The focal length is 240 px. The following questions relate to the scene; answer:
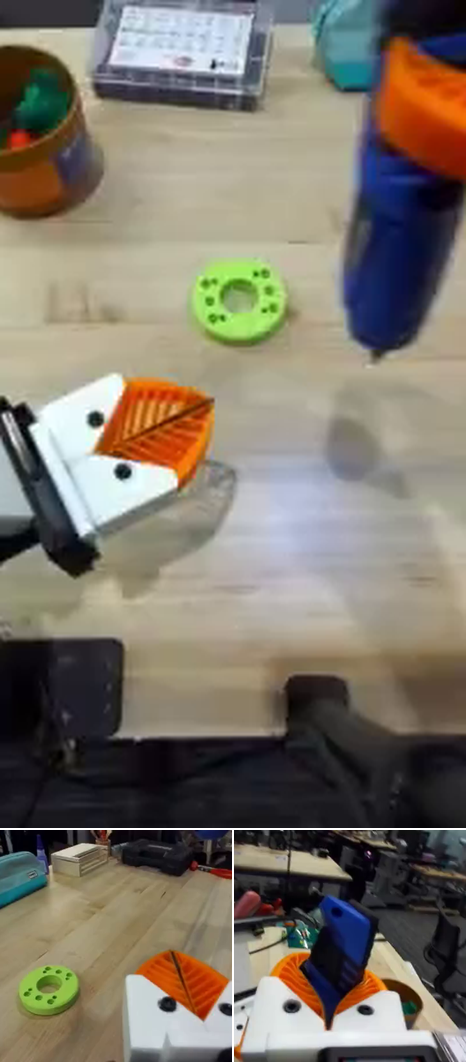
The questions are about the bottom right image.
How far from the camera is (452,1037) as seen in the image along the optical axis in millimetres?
670

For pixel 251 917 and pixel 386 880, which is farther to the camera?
pixel 386 880

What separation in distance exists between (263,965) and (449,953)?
138.0 cm

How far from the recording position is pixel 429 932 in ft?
11.313

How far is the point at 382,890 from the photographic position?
165.13 inches

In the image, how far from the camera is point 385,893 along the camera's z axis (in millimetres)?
4221

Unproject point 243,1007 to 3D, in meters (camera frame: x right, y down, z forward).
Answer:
(-0.177, 0.103, 0.375)

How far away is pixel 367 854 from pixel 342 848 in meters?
0.636

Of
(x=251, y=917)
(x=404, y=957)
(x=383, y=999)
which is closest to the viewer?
(x=383, y=999)

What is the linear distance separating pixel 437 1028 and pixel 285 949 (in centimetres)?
57.0

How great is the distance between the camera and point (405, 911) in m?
3.969

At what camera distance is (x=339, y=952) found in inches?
6.56

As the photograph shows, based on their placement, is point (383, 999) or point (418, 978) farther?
point (418, 978)

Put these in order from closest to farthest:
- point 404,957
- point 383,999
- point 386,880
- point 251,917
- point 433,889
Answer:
point 383,999
point 251,917
point 404,957
point 386,880
point 433,889

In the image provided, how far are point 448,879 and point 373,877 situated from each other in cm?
123.6

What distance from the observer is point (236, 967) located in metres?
0.376

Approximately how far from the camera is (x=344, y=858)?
14.052ft

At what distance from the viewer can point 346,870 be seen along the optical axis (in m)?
2.668

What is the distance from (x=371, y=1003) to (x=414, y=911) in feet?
13.473

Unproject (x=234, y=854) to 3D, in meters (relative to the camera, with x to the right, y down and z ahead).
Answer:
(-1.166, -0.926, 2.249)

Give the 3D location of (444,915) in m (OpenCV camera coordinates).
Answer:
(0.710, -0.234, 1.892)

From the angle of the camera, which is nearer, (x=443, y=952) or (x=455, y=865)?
(x=443, y=952)

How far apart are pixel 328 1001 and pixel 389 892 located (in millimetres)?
4250
